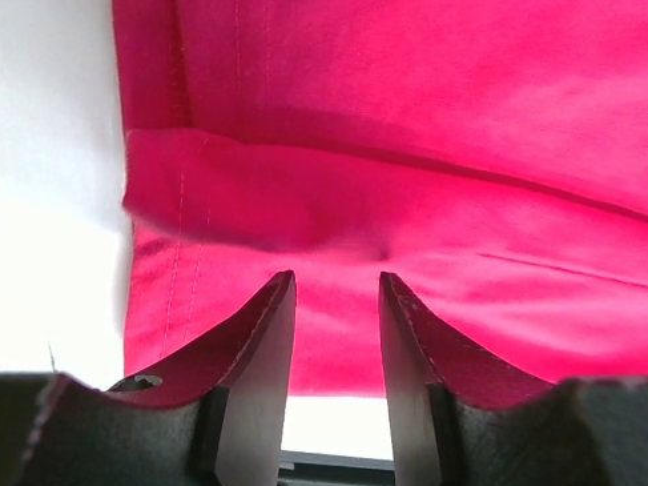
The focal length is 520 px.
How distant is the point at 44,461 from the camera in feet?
0.120

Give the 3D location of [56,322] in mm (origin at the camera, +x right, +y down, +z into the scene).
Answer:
(-99, 29, 205)

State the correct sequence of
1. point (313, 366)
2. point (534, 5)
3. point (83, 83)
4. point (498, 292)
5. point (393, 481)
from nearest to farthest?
point (534, 5)
point (83, 83)
point (498, 292)
point (313, 366)
point (393, 481)

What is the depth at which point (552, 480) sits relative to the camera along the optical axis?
0.038 m

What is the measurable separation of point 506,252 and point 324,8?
0.082 meters

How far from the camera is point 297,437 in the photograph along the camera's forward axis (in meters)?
0.276

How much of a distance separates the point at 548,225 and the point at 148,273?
11.8 cm

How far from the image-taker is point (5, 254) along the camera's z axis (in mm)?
177

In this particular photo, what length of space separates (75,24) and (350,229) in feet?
0.258

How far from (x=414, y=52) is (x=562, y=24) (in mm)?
32

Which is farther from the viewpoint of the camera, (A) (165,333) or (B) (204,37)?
(A) (165,333)

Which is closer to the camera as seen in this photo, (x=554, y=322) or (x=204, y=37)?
(x=204, y=37)

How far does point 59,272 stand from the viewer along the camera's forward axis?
0.601 feet

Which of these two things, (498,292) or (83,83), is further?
(498,292)

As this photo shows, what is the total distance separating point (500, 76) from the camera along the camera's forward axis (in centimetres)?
12.3

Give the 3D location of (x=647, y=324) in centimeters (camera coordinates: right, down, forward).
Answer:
(11.2, 2.8, 18.5)

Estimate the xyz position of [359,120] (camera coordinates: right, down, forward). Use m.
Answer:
(0.009, -0.030, 0.134)

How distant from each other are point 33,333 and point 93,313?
0.098 feet

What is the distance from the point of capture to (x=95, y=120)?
0.453ft

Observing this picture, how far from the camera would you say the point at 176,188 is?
0.419ft

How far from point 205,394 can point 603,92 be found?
4.39 inches

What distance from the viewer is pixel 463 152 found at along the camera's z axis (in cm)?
14.0

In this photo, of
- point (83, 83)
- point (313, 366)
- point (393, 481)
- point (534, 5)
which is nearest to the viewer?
point (534, 5)
